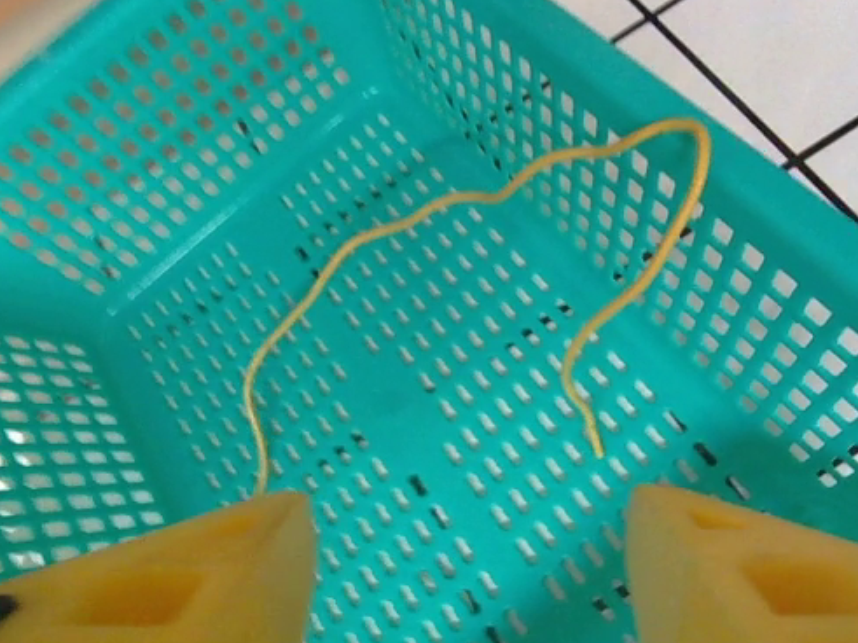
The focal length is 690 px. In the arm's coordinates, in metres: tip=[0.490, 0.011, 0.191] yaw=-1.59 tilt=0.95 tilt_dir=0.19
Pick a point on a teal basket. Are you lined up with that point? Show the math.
Teal basket: at (74, 142)
Where the gripper would land, going straight down: (611, 573)
Offset right in the image: about -0.196 m
Offset up in the image: about 0.169 m
Image right, in the arm's axes = (cos(yaw), sin(yaw)) = (cos(-1.59), sin(-1.59)) = (-0.019, -1.000)
Image up, in the arm's axes = (-sin(yaw), cos(yaw)) = (1.000, -0.019)
Move = offset right * image right + offset up * image up = -0.196 * (-0.019, -1.000) + 0.169 * (1.000, -0.019) = (0.173, 0.193) m
New position = tip + move = (0.490, 0.011) + (0.173, 0.193) = (0.663, 0.204) m
Distance to move = sqrt(0.173^2 + 0.193^2) = 0.259 m
Lined up (within 0.02 m)? 0.259 >= 0.02, so no
